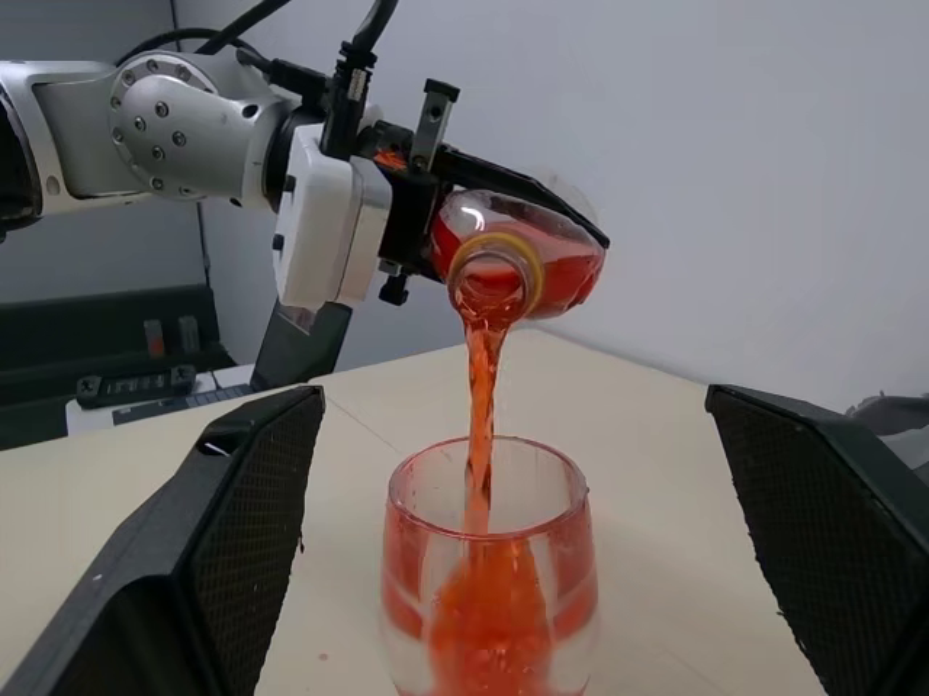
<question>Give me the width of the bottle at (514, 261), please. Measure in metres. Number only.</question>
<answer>0.064</answer>
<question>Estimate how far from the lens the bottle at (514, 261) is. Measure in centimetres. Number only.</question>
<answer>19.9</answer>
